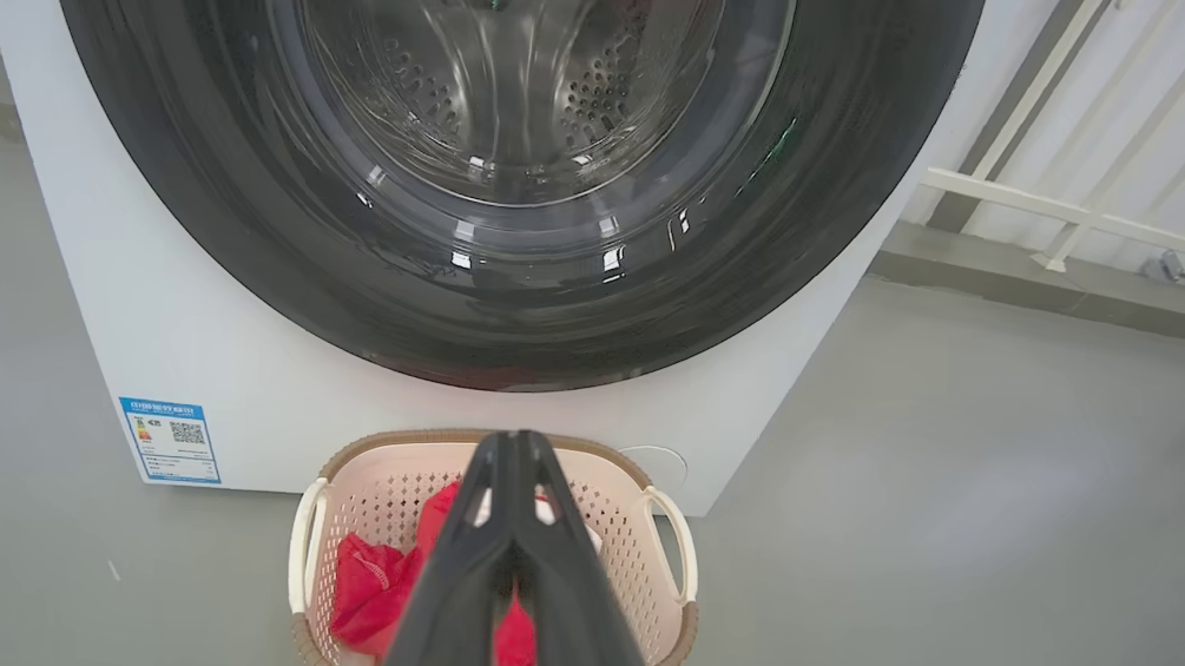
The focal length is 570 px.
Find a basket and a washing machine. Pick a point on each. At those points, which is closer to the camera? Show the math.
Basket: at (382, 476), depth ~ 50.7 cm
Washing machine: at (476, 182), depth ~ 42.0 cm
Depths: 42.0 < 50.7
Closer to the camera: washing machine
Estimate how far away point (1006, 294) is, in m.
1.49
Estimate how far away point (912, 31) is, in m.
0.32
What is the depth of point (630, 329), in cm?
45.0
